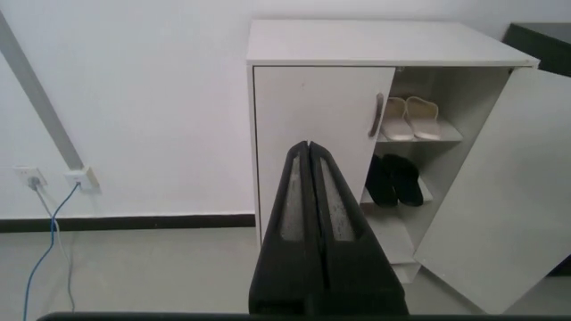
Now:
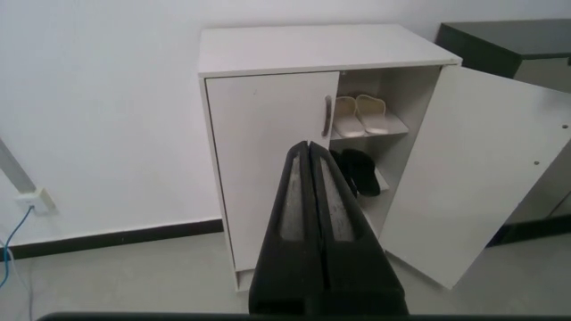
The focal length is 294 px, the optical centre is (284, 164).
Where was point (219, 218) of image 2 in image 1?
[253, 212]
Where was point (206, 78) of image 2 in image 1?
[254, 66]
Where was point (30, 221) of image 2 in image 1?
[76, 197]
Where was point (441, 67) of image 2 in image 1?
[511, 69]
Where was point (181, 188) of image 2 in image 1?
[216, 179]
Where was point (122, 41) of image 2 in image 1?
[174, 28]
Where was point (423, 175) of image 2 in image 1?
[475, 188]
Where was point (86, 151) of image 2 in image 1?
[131, 134]
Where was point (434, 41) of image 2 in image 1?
[503, 41]
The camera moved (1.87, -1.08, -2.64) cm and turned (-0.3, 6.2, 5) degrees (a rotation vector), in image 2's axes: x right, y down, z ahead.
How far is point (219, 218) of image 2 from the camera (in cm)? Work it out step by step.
In image 1: (253, 212)
Lens distortion: small
With the camera's turn undone = (253, 212) rotated by (0.3, -6.2, -5) degrees = (225, 215)
Disparity in x = 225 - 219 = 6 px, too small to triangulate
Depth ~ 116.1 cm
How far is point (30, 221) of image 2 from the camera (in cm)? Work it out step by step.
In image 1: (76, 197)
Lens distortion: small
With the camera's turn undone = (76, 197) rotated by (0.3, -6.2, -5) degrees = (28, 219)
Disparity in x = 28 - 30 = -2 px, too small to triangulate
Depth ~ 99.4 cm
